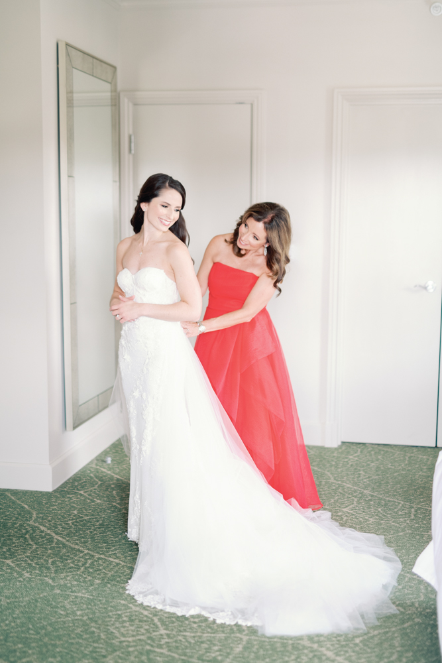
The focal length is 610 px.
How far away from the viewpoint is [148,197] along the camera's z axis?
2.64 m

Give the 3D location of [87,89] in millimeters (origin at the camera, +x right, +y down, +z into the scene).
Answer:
(-819, -1490, 3730)

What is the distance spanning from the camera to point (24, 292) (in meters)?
3.41

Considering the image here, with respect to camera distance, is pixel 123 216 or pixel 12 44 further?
pixel 123 216

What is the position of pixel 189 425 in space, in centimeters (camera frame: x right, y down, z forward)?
(-13, 40, 260)

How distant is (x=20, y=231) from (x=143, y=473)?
5.15 ft

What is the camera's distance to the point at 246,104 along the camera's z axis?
419cm

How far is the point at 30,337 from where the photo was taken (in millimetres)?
3436

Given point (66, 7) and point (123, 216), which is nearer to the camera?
point (66, 7)

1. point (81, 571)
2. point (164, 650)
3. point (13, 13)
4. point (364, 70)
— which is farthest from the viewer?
point (364, 70)

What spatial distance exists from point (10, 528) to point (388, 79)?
359 cm

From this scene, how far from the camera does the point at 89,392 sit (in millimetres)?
3934

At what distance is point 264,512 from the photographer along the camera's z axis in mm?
2590

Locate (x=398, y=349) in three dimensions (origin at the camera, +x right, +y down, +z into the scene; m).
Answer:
(1.26, 0.13, 4.31)

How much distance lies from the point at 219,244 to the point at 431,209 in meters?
1.78

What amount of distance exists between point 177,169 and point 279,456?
225 centimetres

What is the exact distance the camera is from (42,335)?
342cm

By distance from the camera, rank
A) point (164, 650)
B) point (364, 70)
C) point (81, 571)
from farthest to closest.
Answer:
point (364, 70) > point (81, 571) > point (164, 650)

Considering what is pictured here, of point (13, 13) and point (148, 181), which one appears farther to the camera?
point (13, 13)

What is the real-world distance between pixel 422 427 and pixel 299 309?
1221 mm

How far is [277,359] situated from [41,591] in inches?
61.1

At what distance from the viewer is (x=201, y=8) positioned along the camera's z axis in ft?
13.6

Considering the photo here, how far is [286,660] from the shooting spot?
6.68 feet
